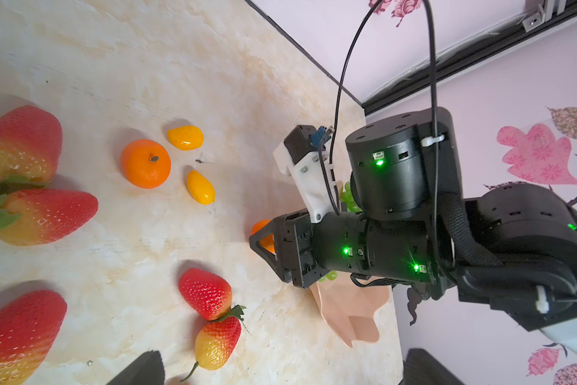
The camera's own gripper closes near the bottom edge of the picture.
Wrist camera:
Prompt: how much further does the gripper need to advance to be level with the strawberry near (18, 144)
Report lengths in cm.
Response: Moving straight along its axis, the tool tip reaches the level of the strawberry near (18, 144) after 10.7 cm.

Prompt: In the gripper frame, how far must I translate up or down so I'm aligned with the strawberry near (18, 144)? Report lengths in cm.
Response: The up/down offset of the strawberry near (18, 144) from the tool axis, in the gripper's frame, is 5.4 cm up.

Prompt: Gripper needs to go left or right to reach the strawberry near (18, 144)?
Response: For alignment with the strawberry near (18, 144), the direction of travel is left.

